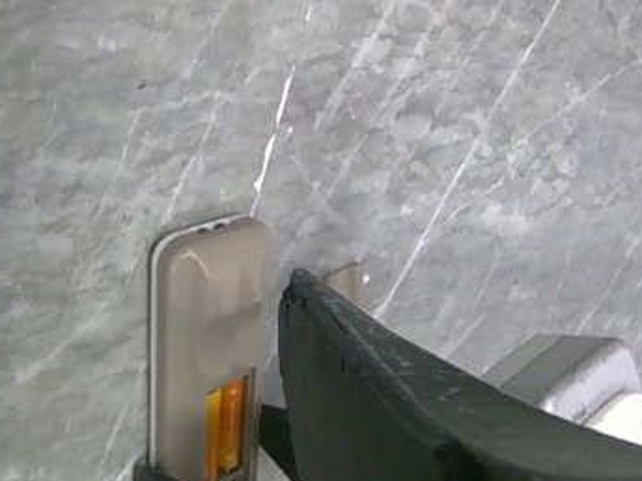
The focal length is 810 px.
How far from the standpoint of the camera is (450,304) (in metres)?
0.454

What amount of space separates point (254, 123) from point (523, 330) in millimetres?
283

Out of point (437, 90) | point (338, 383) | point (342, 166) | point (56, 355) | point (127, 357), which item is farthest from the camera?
point (437, 90)

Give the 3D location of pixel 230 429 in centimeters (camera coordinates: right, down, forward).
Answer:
(-3.7, 7.5, 32.4)

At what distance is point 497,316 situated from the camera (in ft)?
1.631

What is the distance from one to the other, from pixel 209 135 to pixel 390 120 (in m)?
0.103

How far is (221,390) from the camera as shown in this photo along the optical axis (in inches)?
12.46

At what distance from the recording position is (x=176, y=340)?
0.973ft

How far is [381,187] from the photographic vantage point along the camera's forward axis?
0.376 meters

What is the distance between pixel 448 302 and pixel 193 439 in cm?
18.4

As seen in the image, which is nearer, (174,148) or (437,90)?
(174,148)

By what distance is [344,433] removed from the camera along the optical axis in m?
0.106

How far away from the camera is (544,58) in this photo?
1.448 ft

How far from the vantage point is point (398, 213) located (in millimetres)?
392

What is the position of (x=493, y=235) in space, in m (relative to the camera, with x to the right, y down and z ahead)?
(0.089, -0.003, 0.463)

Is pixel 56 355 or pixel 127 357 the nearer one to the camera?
pixel 56 355

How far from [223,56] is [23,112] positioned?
79 millimetres

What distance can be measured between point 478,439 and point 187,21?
0.215 metres

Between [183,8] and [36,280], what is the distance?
10.3cm

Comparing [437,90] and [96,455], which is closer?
[96,455]

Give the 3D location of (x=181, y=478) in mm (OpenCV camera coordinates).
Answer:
(-54, 92, 313)

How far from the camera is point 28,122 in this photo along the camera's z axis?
23.3cm

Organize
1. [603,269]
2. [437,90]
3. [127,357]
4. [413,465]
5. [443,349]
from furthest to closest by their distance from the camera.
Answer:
[603,269] → [443,349] → [437,90] → [127,357] → [413,465]
